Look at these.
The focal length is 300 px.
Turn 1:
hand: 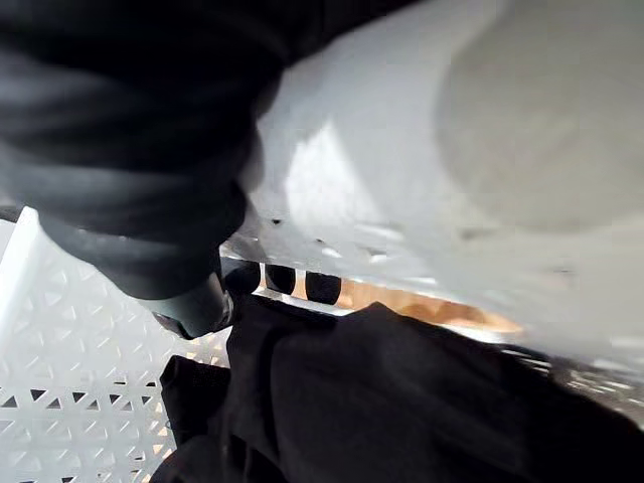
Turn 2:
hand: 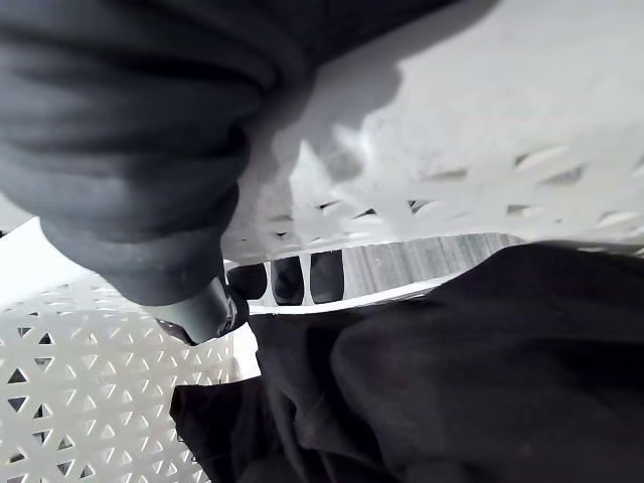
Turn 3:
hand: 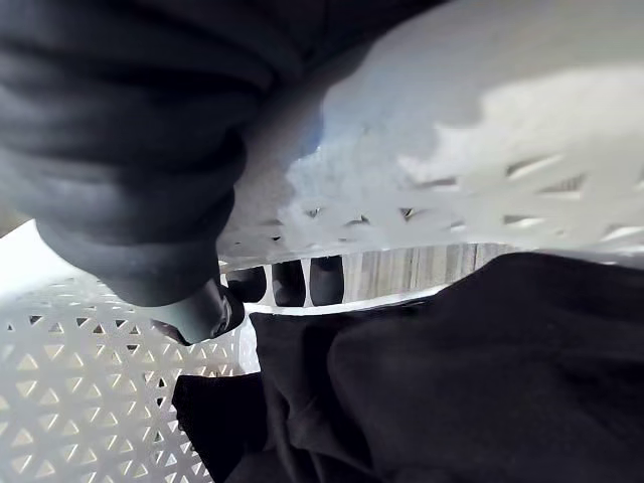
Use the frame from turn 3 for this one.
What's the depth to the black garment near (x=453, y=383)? About 4.0 inches.
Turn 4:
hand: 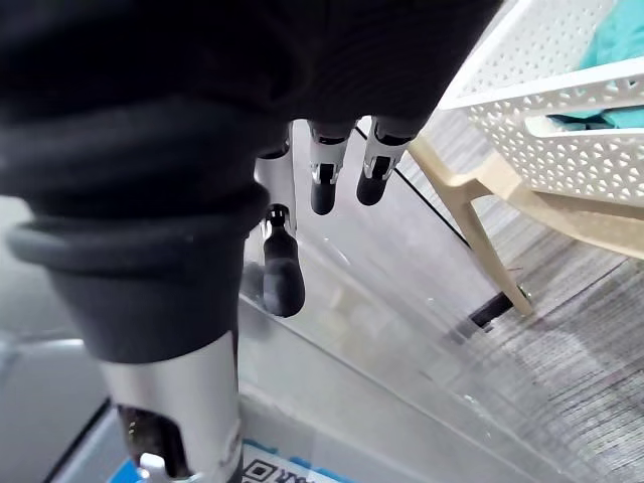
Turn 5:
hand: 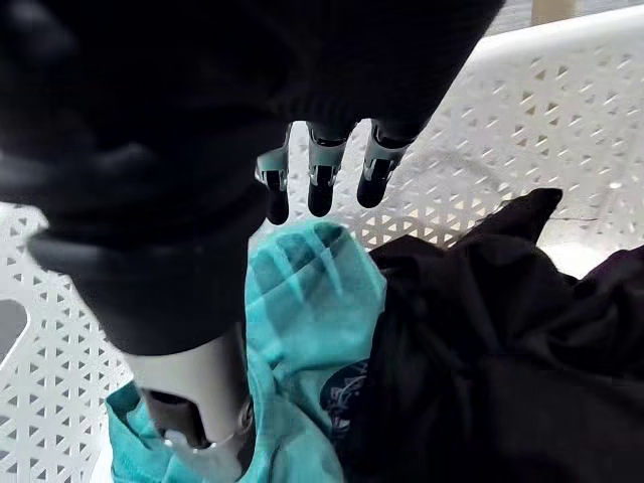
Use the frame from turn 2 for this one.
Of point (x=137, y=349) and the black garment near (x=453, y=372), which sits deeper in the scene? Point (x=137, y=349).
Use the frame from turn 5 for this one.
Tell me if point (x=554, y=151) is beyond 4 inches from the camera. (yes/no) Yes.
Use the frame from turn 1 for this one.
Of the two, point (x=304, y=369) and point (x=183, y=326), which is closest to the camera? Point (x=183, y=326).
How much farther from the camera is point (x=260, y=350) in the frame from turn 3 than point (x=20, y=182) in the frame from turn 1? 4.5 inches.
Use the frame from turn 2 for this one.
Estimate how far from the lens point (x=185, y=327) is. About 3.1 inches.
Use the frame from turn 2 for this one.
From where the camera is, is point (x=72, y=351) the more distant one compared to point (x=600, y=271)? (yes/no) Yes.
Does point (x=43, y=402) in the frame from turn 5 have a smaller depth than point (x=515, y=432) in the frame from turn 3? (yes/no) No.
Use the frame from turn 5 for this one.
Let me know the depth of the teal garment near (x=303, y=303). About 6.2 inches.
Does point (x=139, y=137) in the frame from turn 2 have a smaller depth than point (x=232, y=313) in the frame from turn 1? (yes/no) Yes.
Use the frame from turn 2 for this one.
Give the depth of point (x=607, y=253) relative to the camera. About 3.7 inches.
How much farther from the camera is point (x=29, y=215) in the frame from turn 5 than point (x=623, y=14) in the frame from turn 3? 5.9 inches.
